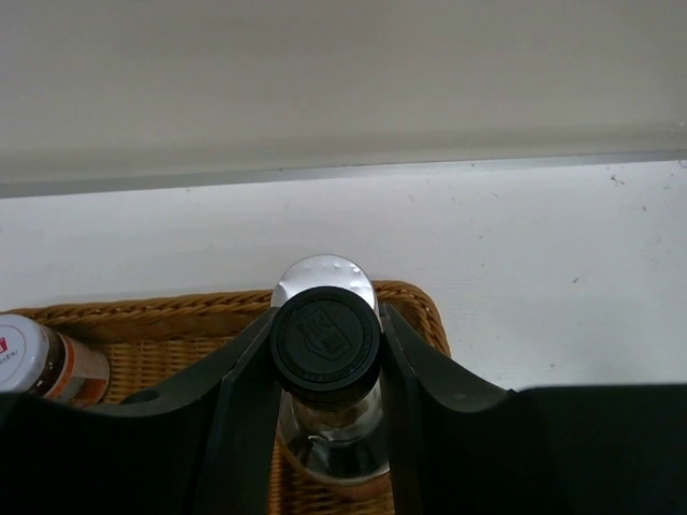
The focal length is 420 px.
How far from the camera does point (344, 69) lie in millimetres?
385

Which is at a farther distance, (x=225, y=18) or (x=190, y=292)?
(x=190, y=292)

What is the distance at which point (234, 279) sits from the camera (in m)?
0.418

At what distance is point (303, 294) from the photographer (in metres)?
0.125

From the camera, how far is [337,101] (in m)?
0.418

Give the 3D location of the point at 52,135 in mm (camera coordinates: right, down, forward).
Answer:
(-314, -135, 447)

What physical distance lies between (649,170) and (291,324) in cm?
49.9

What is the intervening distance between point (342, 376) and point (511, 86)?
392mm

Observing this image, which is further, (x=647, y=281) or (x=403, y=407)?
(x=647, y=281)

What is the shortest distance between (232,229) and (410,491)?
0.401m

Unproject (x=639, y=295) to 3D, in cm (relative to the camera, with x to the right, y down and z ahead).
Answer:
(27.2, 3.2, 38.6)

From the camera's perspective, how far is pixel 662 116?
1.456 ft

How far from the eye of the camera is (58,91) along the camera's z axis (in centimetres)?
39.7

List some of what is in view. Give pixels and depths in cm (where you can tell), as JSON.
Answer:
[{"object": "silver lid", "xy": [322, 273], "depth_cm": 23.6}, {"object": "tall clear black-capped bottle", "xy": [326, 333]}]

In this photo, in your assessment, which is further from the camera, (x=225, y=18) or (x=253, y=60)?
(x=253, y=60)

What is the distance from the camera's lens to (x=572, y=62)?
383 mm

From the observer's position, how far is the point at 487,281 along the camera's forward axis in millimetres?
401

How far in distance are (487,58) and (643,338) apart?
0.285 metres
